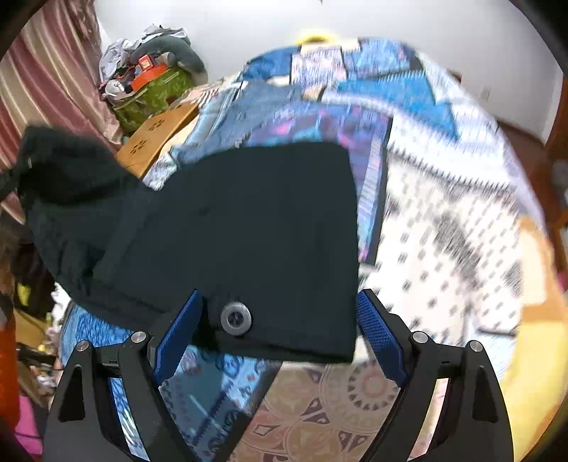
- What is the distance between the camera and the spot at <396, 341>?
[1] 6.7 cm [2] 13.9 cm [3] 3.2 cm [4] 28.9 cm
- 1
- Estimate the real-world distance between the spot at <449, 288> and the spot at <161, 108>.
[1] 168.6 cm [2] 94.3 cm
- 1
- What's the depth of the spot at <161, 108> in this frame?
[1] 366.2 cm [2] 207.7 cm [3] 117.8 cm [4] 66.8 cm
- 3
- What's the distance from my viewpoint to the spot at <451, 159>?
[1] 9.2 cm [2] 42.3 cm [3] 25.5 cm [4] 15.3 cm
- 3
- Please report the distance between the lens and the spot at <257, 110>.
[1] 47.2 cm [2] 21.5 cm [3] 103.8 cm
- 1
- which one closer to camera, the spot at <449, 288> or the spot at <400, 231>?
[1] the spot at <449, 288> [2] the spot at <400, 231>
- 1
